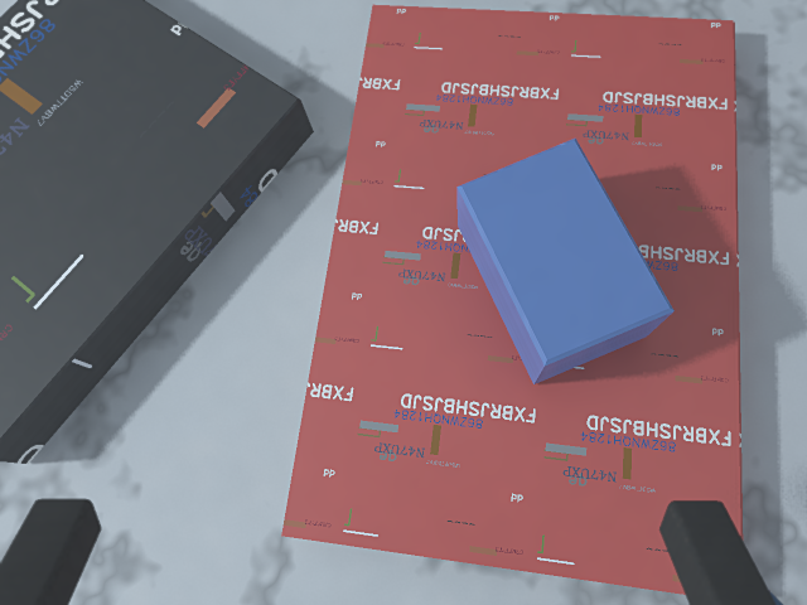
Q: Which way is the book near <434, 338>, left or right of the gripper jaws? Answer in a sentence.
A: The side of the gripper that the book near <434, 338> is on is the right.
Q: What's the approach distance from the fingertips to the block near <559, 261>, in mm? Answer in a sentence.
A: Along the tool axis, the block near <559, 261> sits beyond the tool tip by 99 millimeters.
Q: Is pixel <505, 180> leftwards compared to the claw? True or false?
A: false
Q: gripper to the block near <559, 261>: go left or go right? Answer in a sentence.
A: With the gripper as reference, the block near <559, 261> sits to the right.
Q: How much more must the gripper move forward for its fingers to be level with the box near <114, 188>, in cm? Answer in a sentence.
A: In the pointing direction, the distance still to close between the jaws and the box near <114, 188> is 15.6 centimeters.
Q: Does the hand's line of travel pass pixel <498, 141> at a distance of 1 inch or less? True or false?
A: false
